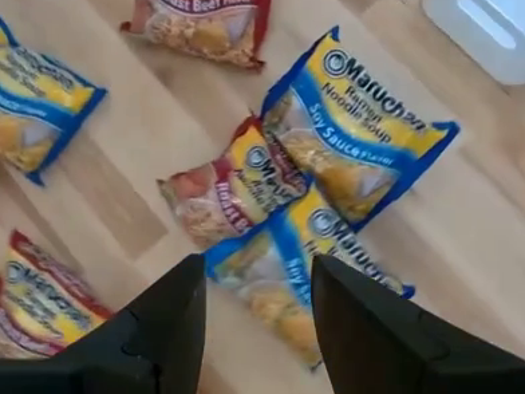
the blue soy-sauce packet at [355, 130] left-right relation to gripper	Right.
viewer distance to the blue soy-sauce packet at [355, 130]	34.7 cm.
